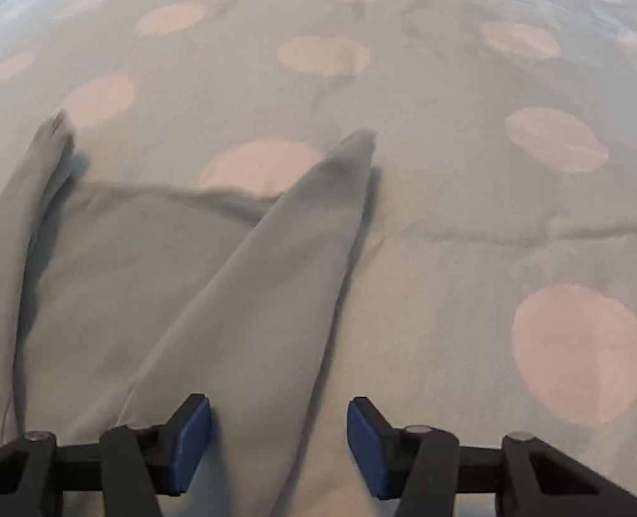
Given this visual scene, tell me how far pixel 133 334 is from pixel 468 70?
0.946 ft

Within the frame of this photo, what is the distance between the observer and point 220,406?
15.2 cm

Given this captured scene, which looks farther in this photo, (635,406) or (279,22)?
(279,22)

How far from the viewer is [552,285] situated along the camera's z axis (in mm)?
203

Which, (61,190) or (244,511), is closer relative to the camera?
(244,511)

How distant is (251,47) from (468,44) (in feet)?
0.58

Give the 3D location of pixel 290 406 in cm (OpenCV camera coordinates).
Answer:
(-0.9, 5.1, 15.5)

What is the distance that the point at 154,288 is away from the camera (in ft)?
0.70

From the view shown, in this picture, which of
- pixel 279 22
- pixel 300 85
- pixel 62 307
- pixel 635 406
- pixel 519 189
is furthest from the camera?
pixel 279 22

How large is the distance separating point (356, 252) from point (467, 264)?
2.08 inches

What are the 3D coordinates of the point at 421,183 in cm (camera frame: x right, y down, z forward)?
(5.5, -4.0, 24.5)

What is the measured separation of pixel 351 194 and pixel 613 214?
0.15m

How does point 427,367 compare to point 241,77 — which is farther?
point 241,77

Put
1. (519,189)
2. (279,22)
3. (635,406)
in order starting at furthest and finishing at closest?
(279,22) > (519,189) > (635,406)

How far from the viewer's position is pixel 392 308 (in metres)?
0.20

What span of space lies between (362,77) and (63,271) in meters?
0.23

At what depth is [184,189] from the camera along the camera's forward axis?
0.824ft

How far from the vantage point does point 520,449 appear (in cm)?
7.9

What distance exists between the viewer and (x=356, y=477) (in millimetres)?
158

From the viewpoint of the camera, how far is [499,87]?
30.3cm

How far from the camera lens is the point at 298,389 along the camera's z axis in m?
0.16

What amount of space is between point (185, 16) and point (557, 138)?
1.165 feet

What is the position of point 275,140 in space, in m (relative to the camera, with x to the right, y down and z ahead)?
(-0.025, -0.070, 0.273)
